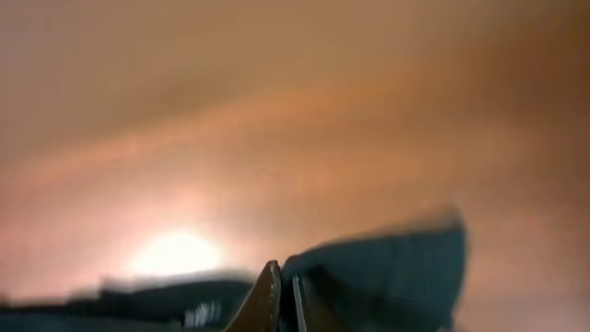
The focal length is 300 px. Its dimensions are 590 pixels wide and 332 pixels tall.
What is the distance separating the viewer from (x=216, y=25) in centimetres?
37.8

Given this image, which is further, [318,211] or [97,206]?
[97,206]

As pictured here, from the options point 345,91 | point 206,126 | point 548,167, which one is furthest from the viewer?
point 206,126

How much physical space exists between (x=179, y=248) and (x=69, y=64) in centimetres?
30.5

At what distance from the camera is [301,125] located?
1.522 ft

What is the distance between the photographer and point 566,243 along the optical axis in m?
0.31

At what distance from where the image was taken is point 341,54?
44.7 centimetres

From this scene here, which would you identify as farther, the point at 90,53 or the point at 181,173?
the point at 181,173

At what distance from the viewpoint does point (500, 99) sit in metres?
0.39

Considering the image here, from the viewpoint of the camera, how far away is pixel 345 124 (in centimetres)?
44.4

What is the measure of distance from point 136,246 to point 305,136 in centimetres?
31.8

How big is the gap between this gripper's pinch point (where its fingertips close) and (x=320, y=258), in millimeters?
302

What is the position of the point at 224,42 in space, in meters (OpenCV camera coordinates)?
(-0.092, -0.167, 0.407)

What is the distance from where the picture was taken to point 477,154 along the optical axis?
0.37 meters

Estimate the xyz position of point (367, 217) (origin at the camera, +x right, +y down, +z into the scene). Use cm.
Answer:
(9.7, 6.7, 38.4)

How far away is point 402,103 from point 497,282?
0.25 meters

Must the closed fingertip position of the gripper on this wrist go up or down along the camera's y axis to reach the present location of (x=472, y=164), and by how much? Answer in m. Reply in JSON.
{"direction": "up", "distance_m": 0.035}

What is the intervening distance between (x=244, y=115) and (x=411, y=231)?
0.31 m

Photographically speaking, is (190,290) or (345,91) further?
(345,91)

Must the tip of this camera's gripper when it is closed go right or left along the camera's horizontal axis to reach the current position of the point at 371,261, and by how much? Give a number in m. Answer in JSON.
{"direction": "right", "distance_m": 0.098}

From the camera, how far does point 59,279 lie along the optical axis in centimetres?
49.0

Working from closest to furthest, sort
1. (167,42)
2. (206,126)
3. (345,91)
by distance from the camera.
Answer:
(167,42) → (345,91) → (206,126)

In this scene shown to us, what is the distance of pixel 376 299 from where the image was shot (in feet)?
1.14

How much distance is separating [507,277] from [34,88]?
68.6 centimetres

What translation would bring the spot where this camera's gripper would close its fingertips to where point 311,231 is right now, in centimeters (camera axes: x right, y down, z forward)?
(2.6, 5.3, 30.4)

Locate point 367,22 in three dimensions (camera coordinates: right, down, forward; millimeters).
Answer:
(101, -190, 397)

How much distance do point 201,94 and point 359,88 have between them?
0.26 meters
